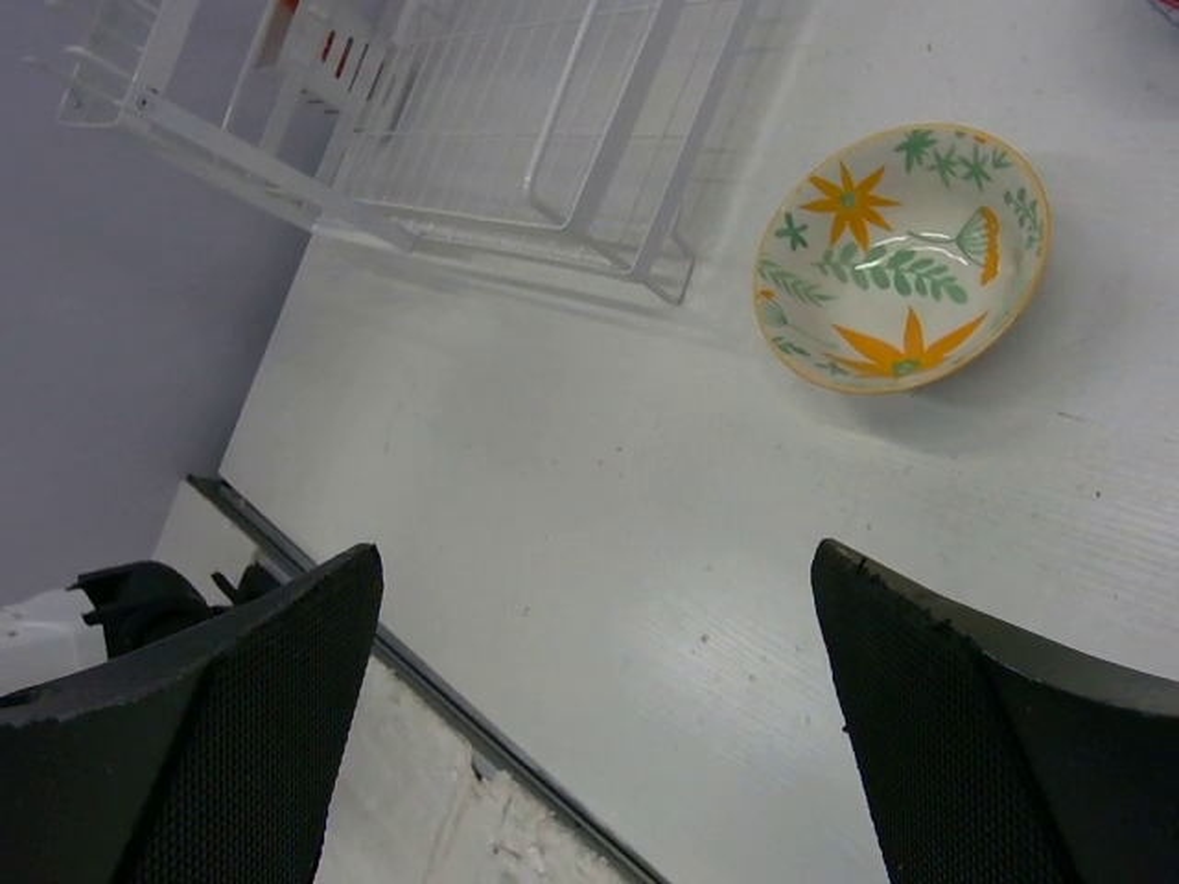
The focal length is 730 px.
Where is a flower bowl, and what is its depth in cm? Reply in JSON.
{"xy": [903, 256], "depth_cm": 34.1}
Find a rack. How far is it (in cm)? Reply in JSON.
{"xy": [559, 100], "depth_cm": 32.2}
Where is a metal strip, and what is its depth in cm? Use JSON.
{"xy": [498, 754], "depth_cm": 43.0}
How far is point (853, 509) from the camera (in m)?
0.341
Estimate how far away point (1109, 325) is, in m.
0.294
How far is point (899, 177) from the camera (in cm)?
32.3
